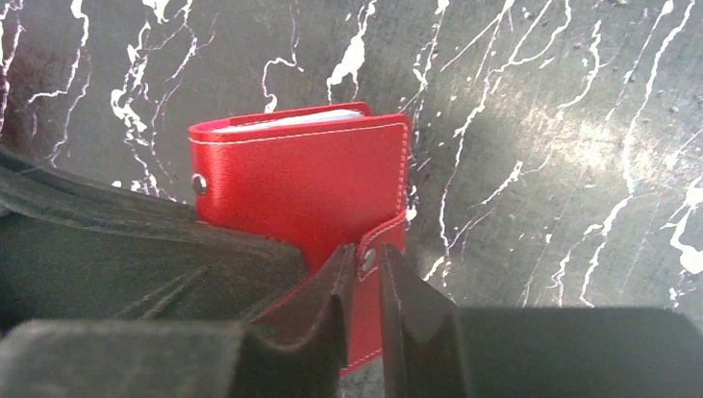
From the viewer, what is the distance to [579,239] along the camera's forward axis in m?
0.20

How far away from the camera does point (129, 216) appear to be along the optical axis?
10.9 centimetres

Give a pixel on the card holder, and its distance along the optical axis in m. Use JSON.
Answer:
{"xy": [300, 182], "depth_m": 0.134}

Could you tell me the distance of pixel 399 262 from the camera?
4.72 inches

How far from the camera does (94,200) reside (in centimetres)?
11.2

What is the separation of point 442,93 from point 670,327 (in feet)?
0.60

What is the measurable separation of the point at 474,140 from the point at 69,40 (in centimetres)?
25.4

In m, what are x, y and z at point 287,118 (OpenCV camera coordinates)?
(-0.021, -0.026, 0.137)

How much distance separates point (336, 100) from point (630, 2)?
0.14 m

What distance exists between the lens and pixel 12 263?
9.1cm

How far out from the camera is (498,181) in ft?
0.66

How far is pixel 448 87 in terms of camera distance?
0.663 feet

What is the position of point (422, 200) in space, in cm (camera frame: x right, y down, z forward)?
(3.7, 0.1, 21.4)

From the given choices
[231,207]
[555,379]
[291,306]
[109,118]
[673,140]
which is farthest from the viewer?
[109,118]

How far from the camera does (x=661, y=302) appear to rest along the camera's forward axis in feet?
0.61

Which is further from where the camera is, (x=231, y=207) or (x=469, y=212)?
(x=469, y=212)

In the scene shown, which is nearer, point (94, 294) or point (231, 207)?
point (94, 294)

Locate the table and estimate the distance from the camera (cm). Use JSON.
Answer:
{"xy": [579, 137], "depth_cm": 18.8}

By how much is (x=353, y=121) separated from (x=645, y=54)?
0.14 m
